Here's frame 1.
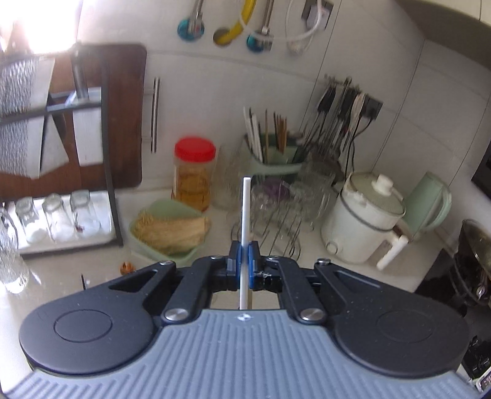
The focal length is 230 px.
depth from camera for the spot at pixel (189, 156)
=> About 46.0 cm
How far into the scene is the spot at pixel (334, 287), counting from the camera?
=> About 7.4 cm
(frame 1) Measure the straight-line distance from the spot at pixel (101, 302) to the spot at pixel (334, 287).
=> About 8.1 cm
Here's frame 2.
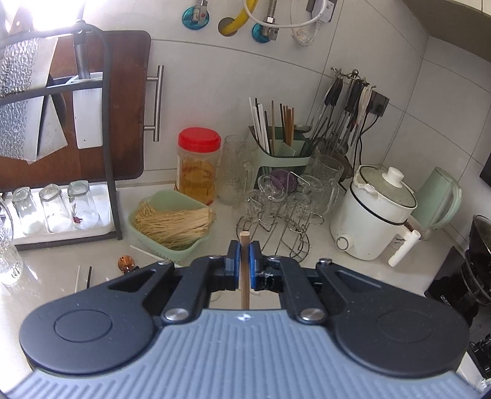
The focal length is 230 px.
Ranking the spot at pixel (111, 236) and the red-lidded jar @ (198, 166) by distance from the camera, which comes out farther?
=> The red-lidded jar @ (198, 166)
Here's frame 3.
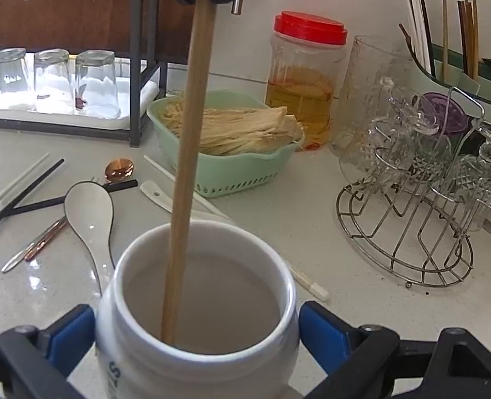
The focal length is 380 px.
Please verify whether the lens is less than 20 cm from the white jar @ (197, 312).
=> Yes
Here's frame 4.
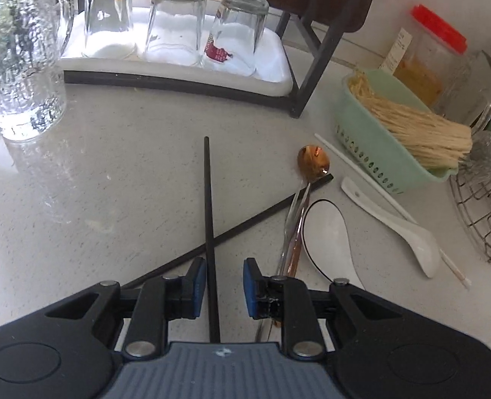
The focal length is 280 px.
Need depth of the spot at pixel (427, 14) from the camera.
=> About 24.4 cm
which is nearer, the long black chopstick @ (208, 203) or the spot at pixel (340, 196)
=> The long black chopstick @ (208, 203)
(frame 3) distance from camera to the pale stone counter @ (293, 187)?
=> About 41.9 cm
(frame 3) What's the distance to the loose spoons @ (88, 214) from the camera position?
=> About 31.2 cm
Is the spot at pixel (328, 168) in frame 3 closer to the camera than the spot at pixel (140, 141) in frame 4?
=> No
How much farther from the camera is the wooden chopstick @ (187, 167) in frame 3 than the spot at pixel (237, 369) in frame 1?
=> 6.8 cm
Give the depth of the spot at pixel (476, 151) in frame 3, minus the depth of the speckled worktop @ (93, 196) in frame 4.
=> 18.5 cm
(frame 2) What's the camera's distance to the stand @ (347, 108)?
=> About 54.4 cm
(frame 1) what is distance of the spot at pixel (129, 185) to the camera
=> About 43.3 cm
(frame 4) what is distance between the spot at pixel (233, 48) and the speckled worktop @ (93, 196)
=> About 20.2 cm
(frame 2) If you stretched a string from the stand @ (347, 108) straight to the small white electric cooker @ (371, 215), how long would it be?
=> About 29.8 cm
